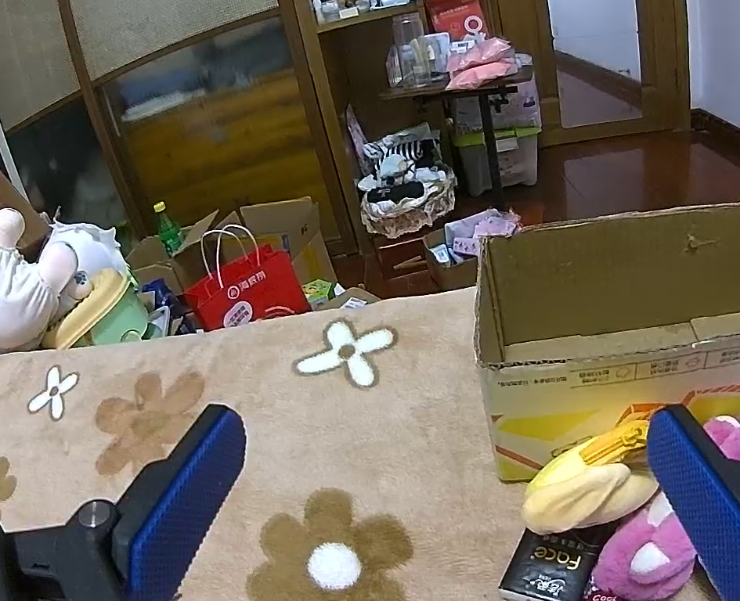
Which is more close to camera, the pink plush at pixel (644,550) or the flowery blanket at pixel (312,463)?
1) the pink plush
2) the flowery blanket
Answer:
1)
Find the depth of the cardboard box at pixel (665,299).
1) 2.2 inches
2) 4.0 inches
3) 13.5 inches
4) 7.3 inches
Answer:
3)
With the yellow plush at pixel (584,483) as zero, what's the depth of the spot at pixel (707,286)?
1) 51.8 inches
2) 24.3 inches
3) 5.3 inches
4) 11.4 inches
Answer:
3)
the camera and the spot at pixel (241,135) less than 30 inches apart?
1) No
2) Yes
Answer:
1)
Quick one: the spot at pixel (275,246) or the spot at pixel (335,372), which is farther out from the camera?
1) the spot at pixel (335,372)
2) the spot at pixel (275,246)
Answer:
2)
